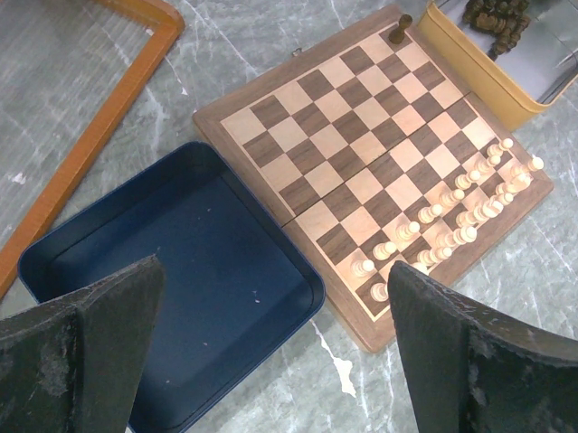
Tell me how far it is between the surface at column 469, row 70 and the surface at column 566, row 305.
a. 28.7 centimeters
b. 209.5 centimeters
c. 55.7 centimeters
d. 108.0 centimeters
a
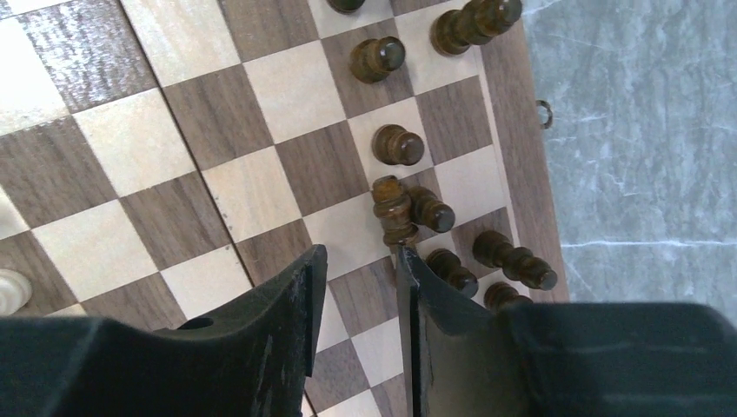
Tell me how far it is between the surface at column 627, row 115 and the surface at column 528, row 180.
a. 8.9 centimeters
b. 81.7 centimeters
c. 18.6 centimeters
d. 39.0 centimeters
a
